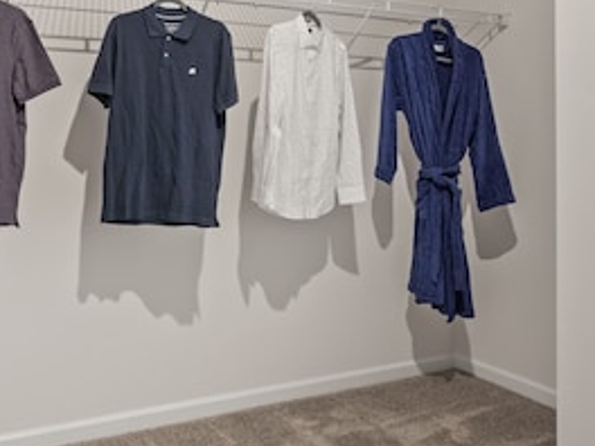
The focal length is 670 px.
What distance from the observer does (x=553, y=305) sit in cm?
317

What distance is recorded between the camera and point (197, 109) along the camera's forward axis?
7.80 feet

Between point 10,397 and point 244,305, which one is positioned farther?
point 244,305

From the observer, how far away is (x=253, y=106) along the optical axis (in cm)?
280

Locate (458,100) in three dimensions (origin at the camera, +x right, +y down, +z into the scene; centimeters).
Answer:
(66, -53, 292)

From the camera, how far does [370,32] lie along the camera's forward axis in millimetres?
3128

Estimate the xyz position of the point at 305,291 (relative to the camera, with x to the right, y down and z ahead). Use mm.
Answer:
(14, 294, 3090)

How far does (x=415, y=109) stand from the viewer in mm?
2829

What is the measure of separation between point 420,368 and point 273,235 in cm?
107

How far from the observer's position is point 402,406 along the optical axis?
3.08 m

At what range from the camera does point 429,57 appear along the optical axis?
2860 mm

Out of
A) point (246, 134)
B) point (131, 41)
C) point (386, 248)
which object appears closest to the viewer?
point (131, 41)

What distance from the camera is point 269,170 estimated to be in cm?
259

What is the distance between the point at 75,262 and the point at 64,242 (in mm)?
91

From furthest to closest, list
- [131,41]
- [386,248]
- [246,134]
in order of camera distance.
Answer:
[386,248]
[246,134]
[131,41]

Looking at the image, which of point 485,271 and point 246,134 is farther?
point 485,271

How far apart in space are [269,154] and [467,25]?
136cm

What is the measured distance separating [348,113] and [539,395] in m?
1.52

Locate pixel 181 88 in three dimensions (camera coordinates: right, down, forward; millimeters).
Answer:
(-424, -487, 2332)

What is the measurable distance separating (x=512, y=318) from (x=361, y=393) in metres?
0.78

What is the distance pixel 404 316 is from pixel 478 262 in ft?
1.46

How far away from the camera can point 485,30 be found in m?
3.27
